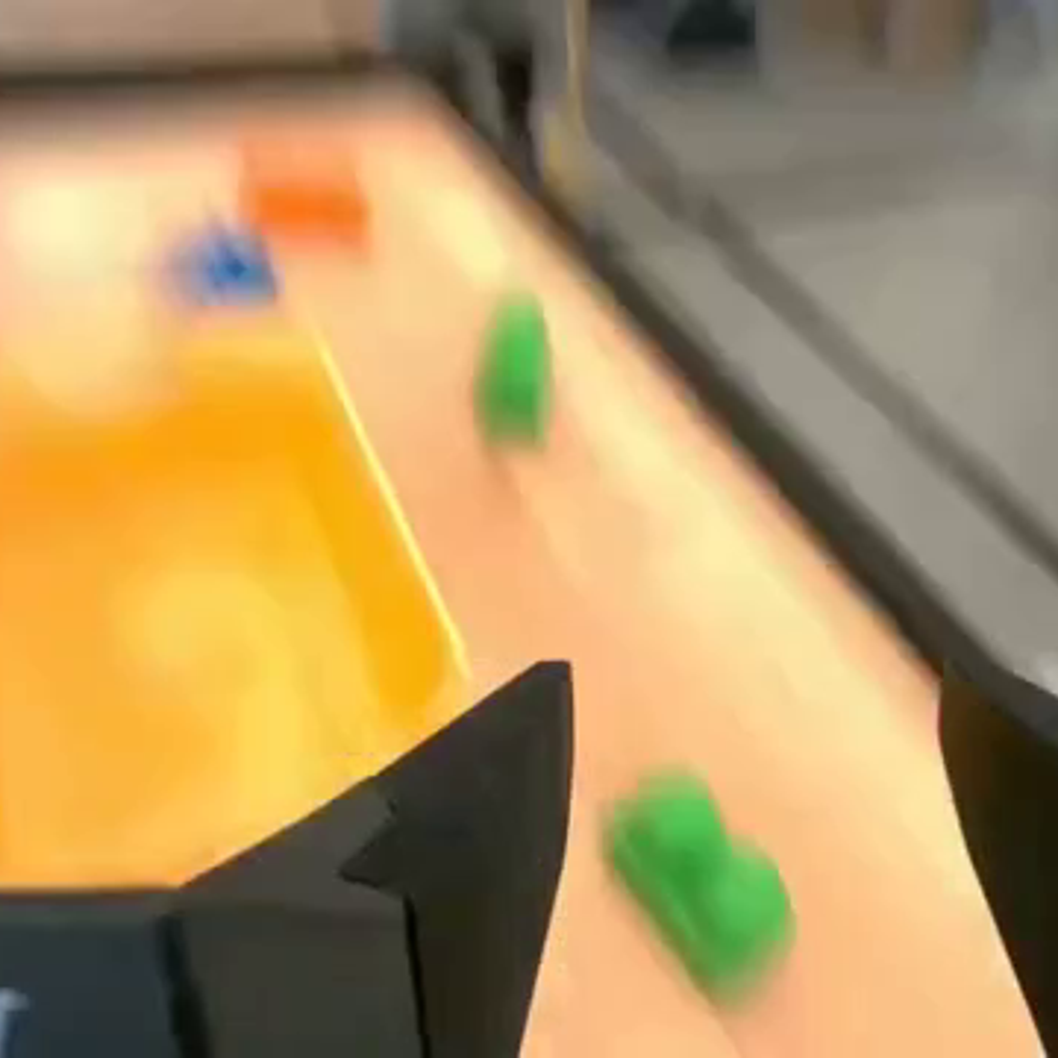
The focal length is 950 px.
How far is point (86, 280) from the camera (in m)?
0.417
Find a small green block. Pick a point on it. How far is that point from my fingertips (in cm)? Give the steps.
Where the fingertips would meet: pixel (758, 692), depth ≈ 10.9 cm
Small green block: pixel (515, 368), depth ≈ 41.4 cm
Ahead = object depth - fingertip depth = 41.4 - 10.9 = 30.5 cm
Right of the fingertips ≈ -7.7 cm
Down from the fingertips ≈ -8.9 cm
Distance = √(ahead² + right² + down²) = √(30.5² + (-7.7)² + (-8.9)²) = 32.7 cm
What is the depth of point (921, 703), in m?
0.362
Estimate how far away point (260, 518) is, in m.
0.350
